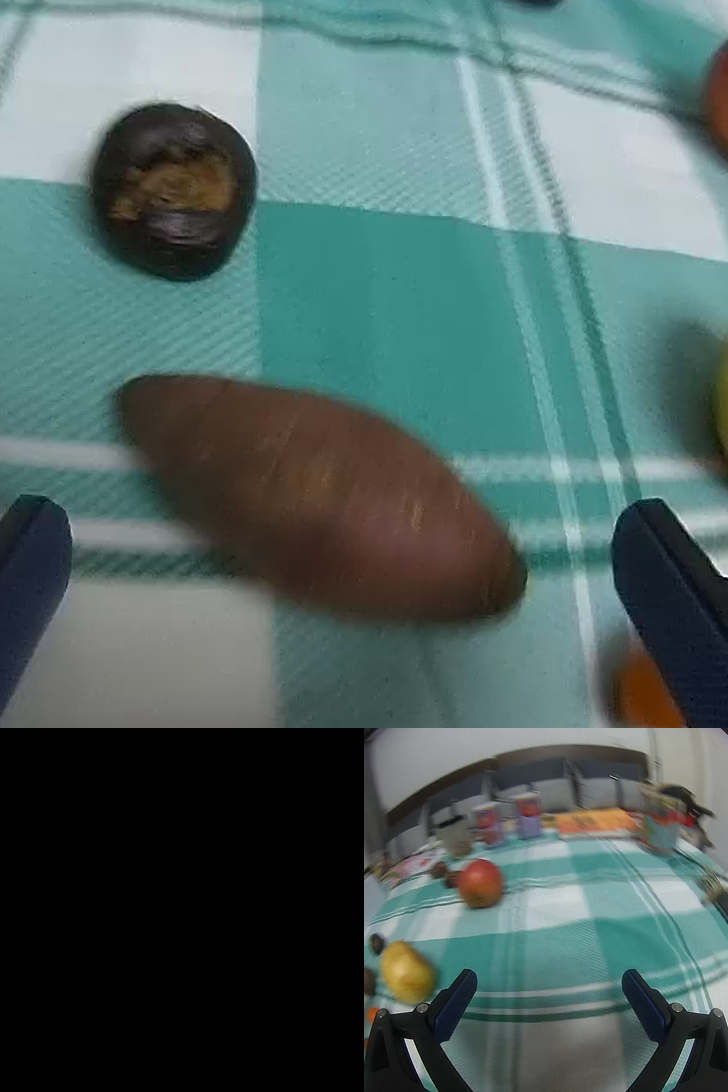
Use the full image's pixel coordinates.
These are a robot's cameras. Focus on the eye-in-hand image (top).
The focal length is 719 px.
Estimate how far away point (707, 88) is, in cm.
26.0
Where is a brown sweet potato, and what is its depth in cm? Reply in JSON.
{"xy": [324, 504], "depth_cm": 11.6}
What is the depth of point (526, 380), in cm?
18.0
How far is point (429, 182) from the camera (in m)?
0.21
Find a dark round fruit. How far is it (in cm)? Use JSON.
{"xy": [175, 205], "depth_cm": 15.9}
